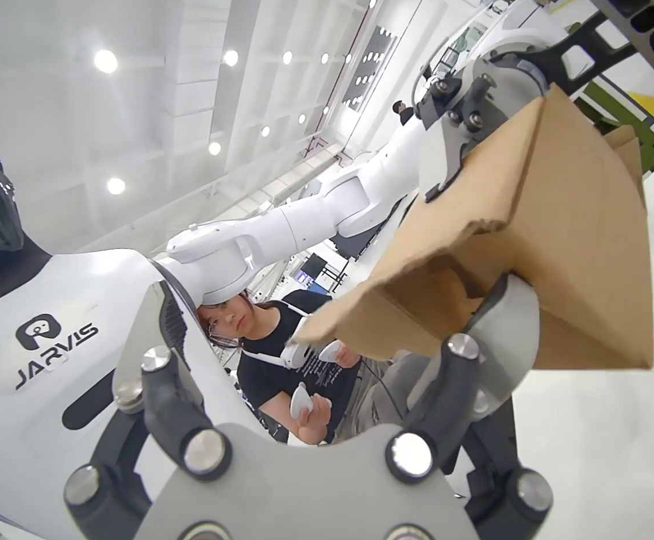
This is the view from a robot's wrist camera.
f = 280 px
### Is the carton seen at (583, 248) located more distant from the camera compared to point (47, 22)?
No.

